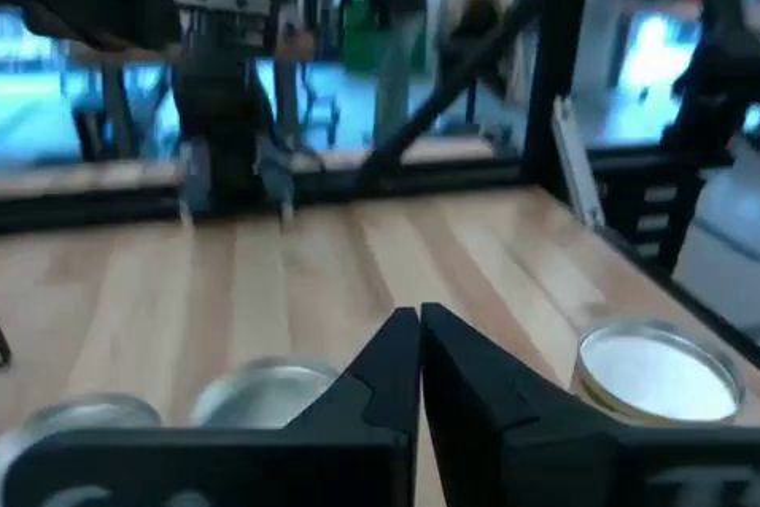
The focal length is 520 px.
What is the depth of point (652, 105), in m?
3.65
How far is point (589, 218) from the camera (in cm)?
54.8
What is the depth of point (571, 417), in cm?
6.0
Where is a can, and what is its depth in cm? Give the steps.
Position in the image: (659, 380)
Endpoints: (574, 371), (736, 371)
Apparent size = 736 - 574 = 162 px
True size: about 6.9 cm
Depth = focal length * true size / apparent size = 520 * 6.9 / 162 = 22.1 cm
